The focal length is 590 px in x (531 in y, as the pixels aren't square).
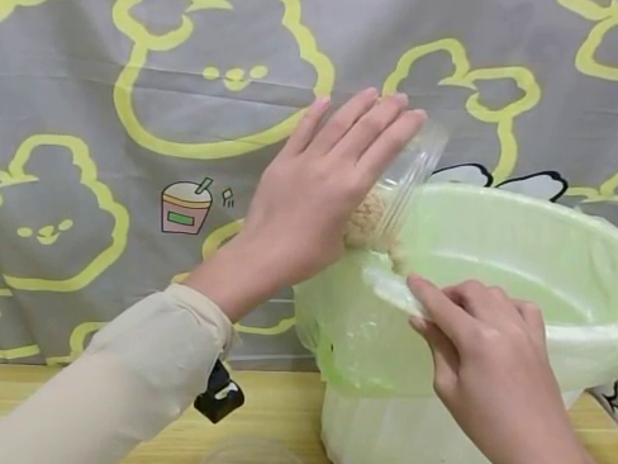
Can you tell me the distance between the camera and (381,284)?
17.44 inches

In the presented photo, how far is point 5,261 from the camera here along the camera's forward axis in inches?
22.59

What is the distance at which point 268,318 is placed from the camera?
2.337 feet

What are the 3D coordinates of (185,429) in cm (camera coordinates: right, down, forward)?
(-14.0, 25.2, 64.7)

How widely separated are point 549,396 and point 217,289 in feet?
0.676

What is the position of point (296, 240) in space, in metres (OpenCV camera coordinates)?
(-0.009, 0.006, 0.377)

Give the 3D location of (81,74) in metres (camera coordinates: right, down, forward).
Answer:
(-0.214, -0.165, 0.542)

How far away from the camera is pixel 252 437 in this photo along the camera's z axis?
641 millimetres

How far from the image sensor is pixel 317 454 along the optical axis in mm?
628

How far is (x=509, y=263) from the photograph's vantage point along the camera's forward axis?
0.650m

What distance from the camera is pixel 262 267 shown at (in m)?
0.367

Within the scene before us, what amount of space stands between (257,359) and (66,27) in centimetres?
47.0

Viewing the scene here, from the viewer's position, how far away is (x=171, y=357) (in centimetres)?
31.8

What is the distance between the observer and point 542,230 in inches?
24.45
